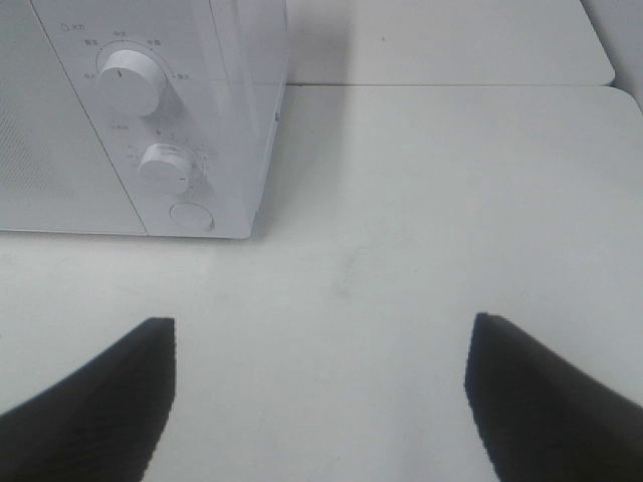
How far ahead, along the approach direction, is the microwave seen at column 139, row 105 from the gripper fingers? around 0.220 m
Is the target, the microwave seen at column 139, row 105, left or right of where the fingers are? left
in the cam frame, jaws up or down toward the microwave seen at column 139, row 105 up
